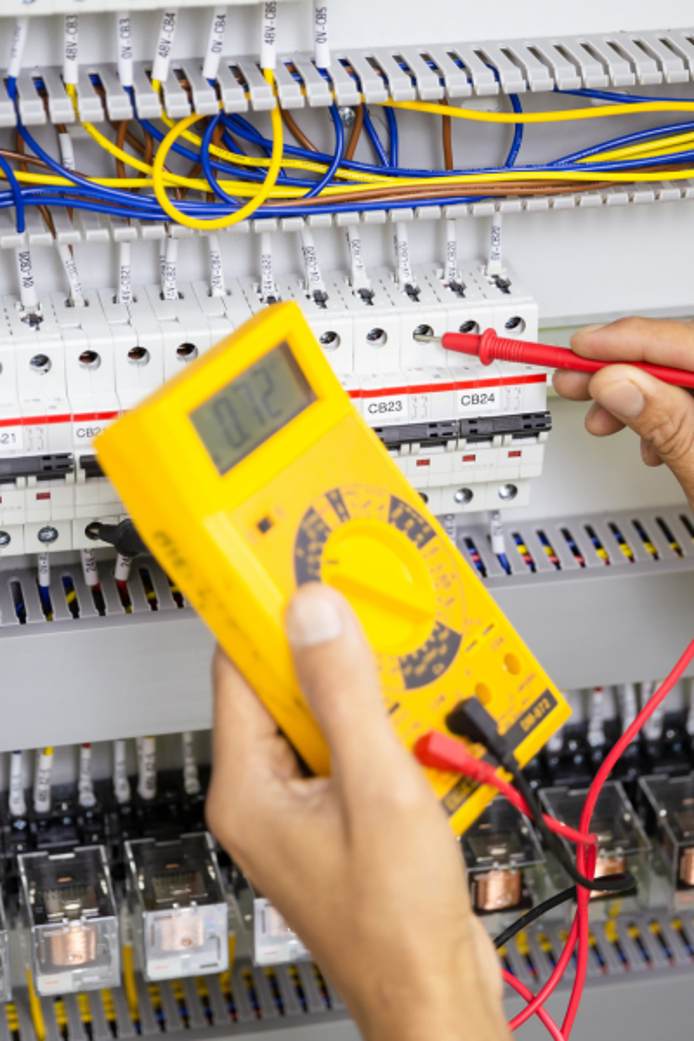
In this image, is the yellow multimeter at pixel column 314, row 517 narrower than 0.05 meters? (yes/no)
Answer: no
how far away is the yellow multimeter at pixel column 314, row 517 from the rotary selector dial at pixel column 387, row 578
(Unit: m)
Answer: 0.029
Give me a length estimate for the yellow multimeter at pixel column 314, row 517. (Unit: m)
Answer: 0.138
What's the physical length of the rotary selector dial, in m?
Answer: 0.058
